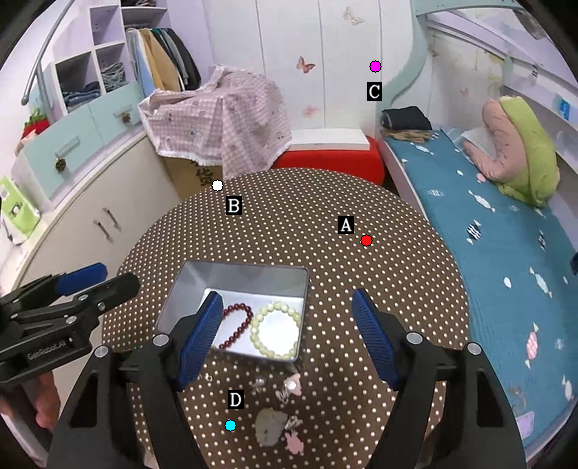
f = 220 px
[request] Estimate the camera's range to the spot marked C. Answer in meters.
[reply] Approximately 1.080 m
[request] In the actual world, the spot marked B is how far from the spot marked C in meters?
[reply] Approximately 1.436 m
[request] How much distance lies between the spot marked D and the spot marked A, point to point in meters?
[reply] Approximately 0.306 m
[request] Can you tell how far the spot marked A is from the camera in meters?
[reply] Approximately 0.323 m
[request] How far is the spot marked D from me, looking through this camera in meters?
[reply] Approximately 0.170 m
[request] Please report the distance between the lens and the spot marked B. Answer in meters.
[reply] Approximately 0.481 m
